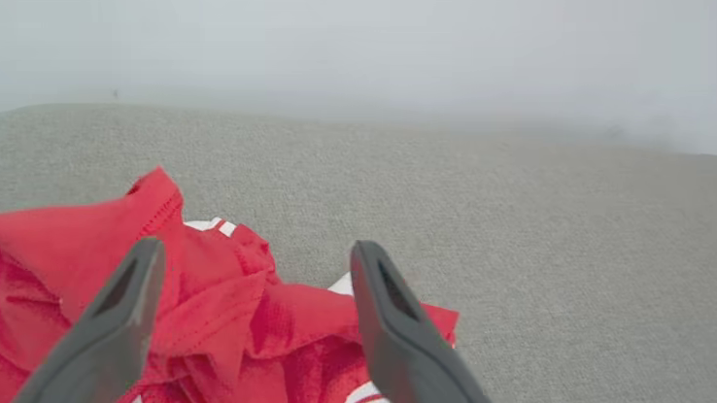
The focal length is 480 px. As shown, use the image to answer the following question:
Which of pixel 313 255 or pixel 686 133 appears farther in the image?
pixel 686 133

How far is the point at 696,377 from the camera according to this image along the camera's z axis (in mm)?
339

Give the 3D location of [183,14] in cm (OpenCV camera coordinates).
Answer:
(-16.3, -17.7, 43.0)

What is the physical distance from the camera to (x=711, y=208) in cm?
50.3

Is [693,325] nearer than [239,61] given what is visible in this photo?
Yes

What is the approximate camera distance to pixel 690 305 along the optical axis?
15.24 inches

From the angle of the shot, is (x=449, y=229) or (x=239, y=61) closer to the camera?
(x=449, y=229)

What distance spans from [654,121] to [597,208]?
253mm

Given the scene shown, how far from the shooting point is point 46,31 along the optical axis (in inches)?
16.05

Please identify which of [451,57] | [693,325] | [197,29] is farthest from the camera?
[451,57]

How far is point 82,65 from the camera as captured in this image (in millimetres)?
439

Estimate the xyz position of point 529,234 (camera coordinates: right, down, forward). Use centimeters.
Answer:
(12.8, 2.6, 39.6)

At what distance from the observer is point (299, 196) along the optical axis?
34.0 centimetres

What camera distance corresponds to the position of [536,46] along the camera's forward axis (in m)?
0.537

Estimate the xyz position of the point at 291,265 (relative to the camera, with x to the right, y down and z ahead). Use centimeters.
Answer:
(-4.3, 4.1, 30.0)

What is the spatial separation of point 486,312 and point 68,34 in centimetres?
43.3

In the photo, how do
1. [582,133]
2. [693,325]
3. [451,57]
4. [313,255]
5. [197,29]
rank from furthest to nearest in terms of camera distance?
[582,133]
[451,57]
[197,29]
[693,325]
[313,255]

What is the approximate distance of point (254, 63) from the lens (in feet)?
1.587

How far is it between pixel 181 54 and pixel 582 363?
1.389 feet

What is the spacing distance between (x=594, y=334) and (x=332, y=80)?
0.335 metres

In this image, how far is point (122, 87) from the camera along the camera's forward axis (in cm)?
46.6

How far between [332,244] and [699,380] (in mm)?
250

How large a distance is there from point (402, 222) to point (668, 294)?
0.203 meters
